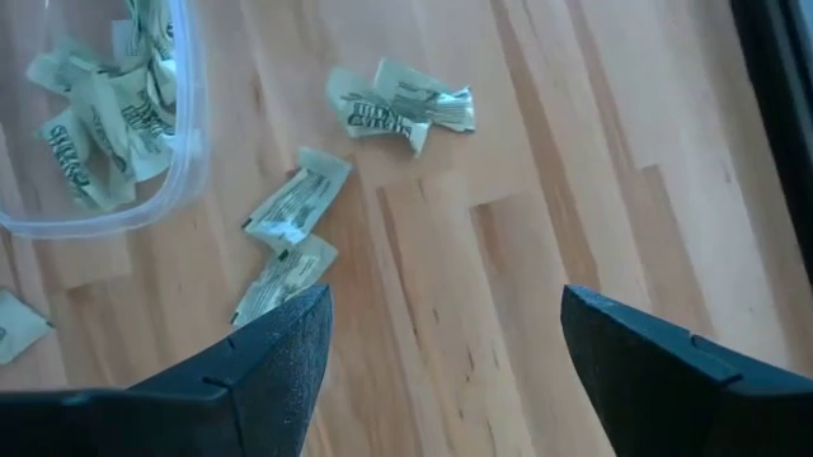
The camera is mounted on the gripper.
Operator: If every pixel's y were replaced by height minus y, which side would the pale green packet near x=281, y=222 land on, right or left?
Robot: left
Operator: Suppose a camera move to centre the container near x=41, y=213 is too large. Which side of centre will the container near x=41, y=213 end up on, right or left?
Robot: right
